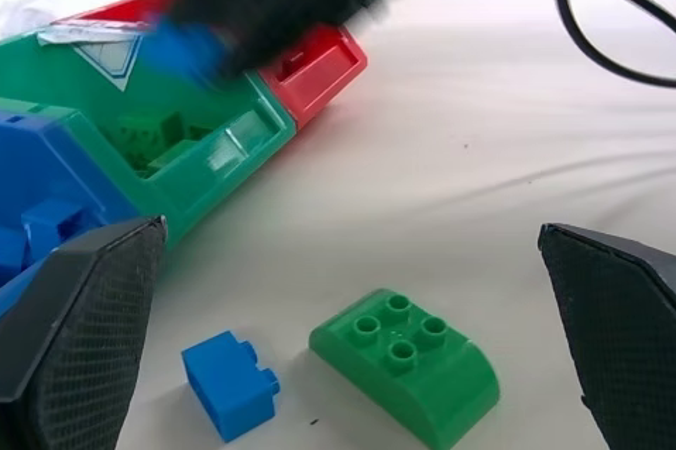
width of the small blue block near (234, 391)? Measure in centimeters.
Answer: 2.0cm
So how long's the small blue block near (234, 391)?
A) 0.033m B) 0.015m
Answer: A
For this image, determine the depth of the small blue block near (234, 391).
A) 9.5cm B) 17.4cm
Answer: B
